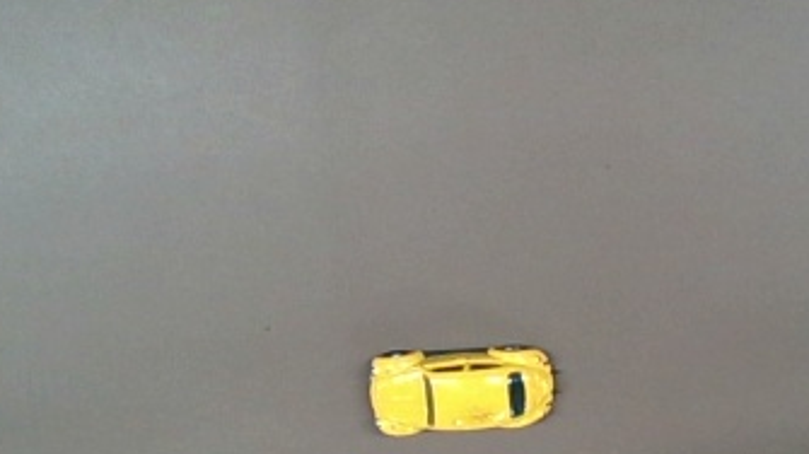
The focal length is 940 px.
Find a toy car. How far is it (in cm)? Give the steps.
Location: (464, 390)
Endpoints: (370, 396), (556, 384)
Apparent size = √((556 − 370)² + (396 − 384)²) = 186 px
True size ≈ 10.5 cm
Distance from the camera = focal length × true size ÷ apparent size = 940 × 10.5 ÷ 186 = 53.1 cm
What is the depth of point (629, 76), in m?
0.522
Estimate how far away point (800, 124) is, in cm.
52.3
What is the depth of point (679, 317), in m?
0.545
